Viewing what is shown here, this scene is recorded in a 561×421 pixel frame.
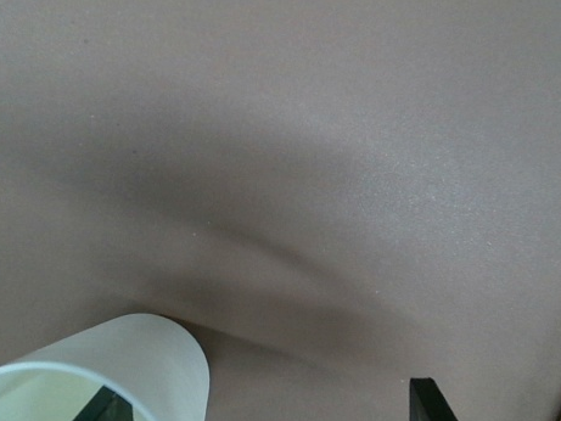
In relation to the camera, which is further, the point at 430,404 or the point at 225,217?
the point at 225,217

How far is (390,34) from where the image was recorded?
0.19 m

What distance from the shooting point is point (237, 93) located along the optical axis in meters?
0.20

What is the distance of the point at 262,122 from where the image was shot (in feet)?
0.64

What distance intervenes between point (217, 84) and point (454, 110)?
9.8 centimetres

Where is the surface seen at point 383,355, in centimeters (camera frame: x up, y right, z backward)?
(-6.2, 4.5, -20.0)

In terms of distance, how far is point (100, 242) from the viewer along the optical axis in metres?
0.20

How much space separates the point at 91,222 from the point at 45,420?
7.8 centimetres

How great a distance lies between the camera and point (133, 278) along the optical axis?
0.20m

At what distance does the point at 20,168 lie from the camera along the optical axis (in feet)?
0.67

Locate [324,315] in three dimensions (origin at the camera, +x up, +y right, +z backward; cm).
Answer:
(-4.5, 1.9, -20.0)

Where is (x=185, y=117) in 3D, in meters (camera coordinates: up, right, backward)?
(0.039, -0.039, -0.197)

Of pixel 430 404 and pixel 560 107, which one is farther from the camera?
pixel 560 107

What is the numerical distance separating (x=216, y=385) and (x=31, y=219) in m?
0.11

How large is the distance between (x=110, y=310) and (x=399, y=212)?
13.1cm

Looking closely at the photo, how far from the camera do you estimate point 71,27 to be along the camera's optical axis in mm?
197

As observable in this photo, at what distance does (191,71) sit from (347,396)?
0.15 m

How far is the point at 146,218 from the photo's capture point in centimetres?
20.1

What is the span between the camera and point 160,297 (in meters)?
0.20

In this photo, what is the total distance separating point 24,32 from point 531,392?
0.26 meters
